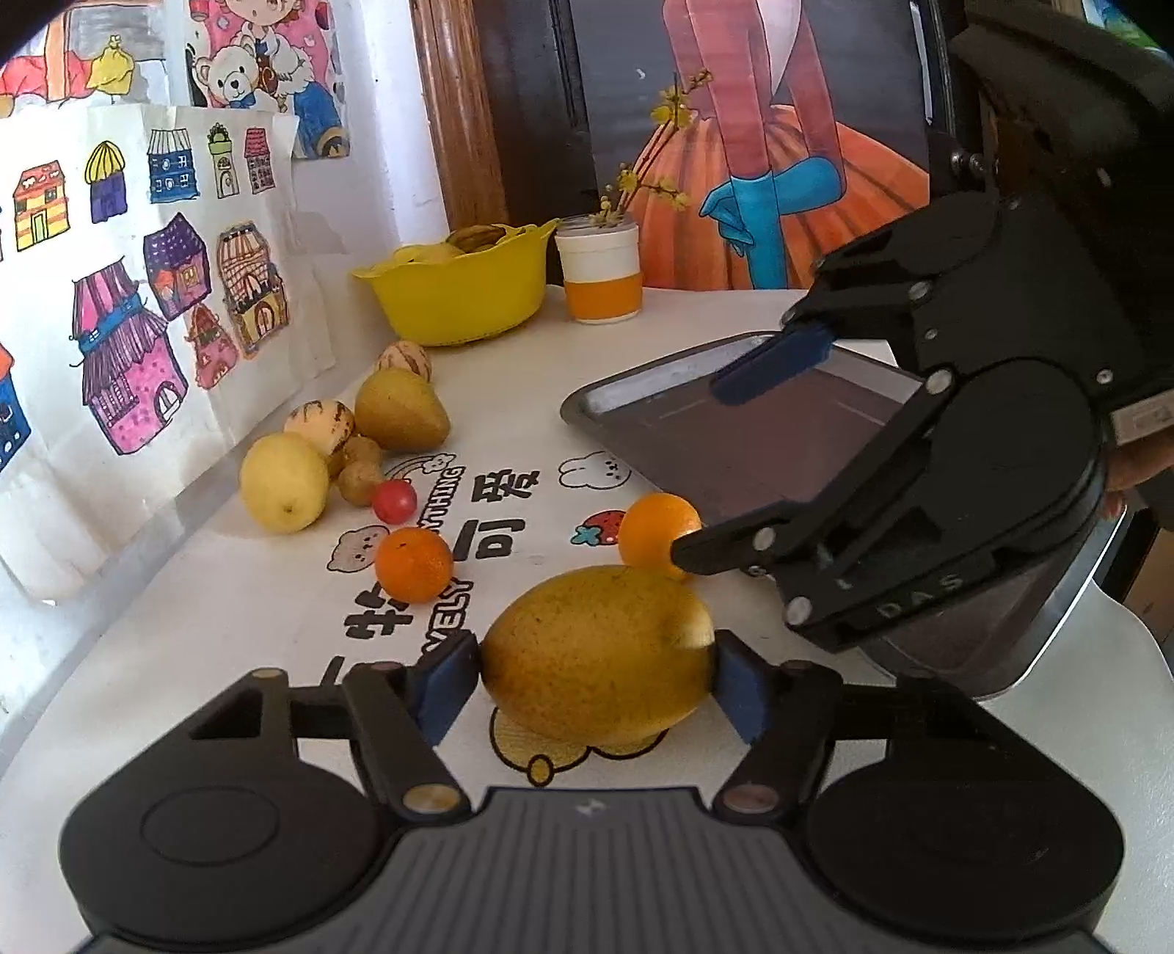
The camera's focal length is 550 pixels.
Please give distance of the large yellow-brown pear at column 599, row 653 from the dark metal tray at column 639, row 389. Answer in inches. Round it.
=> 10 inches
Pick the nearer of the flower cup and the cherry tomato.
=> the cherry tomato
